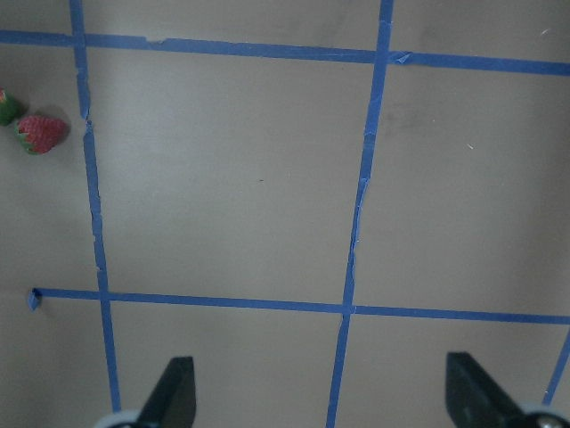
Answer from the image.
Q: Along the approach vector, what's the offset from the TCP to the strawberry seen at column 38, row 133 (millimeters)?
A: 187 millimeters
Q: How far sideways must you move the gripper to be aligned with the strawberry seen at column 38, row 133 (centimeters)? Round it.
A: 22 centimeters to the left
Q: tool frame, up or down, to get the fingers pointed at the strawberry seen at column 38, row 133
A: up
